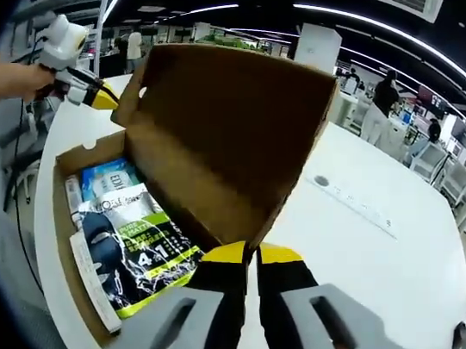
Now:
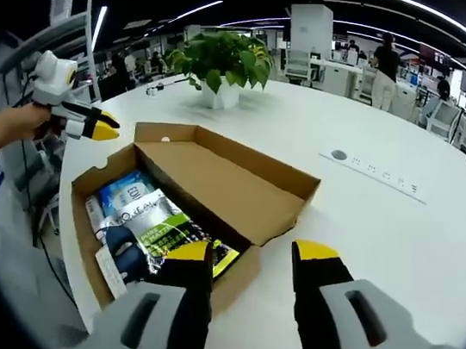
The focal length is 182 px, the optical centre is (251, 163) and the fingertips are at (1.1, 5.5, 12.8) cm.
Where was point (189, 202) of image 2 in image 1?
[172, 203]
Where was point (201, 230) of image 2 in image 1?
[180, 233]
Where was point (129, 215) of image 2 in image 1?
[110, 204]
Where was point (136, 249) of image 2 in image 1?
[113, 241]
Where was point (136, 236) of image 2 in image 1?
[114, 227]
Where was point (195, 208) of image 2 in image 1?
[177, 210]
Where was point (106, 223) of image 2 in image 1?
[85, 207]
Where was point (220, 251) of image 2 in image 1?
[197, 256]
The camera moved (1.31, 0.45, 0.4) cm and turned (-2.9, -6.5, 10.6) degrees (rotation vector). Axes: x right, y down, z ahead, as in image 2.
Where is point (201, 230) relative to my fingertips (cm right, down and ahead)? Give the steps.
Same point in image 1: (180, 233)
Lens distortion: too large to triangulate
Estimated depth ≈ 18.6 cm
Right of the camera ≈ -5.6 cm
Down from the camera ≈ 7.5 cm
From the fingertips = (right, down, depth) − fingertips = (-5.6, 7.5, 18.6) − (1.1, 5.5, 12.8) = (-6.7, 2.0, 5.8) cm
Between the fingers? no
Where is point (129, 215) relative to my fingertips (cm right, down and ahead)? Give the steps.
Same point in image 1: (110, 204)
Lens distortion: too large to triangulate
Estimated depth ≈ 19.4 cm
Right of the camera ≈ -16.1 cm
Down from the camera ≈ 7.0 cm
From the fingertips = (right, down, depth) − fingertips = (-16.1, 7.0, 19.4) − (1.1, 5.5, 12.8) = (-17.2, 1.5, 6.6) cm
Between the fingers? no
